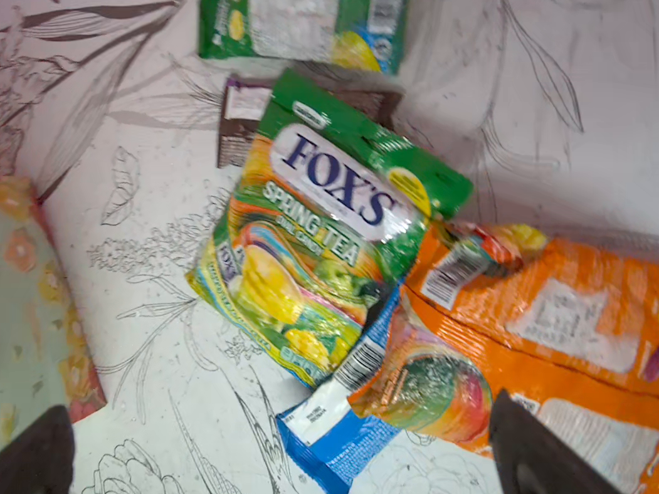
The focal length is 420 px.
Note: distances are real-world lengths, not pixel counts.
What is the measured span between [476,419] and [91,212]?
12.73 inches

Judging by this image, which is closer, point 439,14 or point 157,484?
point 439,14

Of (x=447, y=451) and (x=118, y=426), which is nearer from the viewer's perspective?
(x=447, y=451)

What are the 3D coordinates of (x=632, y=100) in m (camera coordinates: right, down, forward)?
(0.157, -0.074, 0.235)

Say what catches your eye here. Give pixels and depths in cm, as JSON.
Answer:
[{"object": "blue packet", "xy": [332, 450], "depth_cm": 28.2}, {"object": "table", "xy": [145, 426], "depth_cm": 35.4}]

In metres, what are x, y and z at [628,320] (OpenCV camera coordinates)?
(0.133, 0.029, 0.215)

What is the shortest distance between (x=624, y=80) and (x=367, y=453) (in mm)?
244

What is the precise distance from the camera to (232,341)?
0.322 meters

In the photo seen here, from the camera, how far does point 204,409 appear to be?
33.4 cm

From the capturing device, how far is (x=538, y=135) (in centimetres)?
24.9

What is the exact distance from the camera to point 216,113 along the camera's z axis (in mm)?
307

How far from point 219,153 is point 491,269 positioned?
0.194 m

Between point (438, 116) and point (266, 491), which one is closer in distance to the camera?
point (438, 116)

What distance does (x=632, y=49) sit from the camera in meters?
0.232

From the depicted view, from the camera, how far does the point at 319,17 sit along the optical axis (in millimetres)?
250

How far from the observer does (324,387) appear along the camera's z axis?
268 mm

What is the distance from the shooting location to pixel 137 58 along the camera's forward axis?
32.4 cm

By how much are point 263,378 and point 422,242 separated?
15.3 centimetres
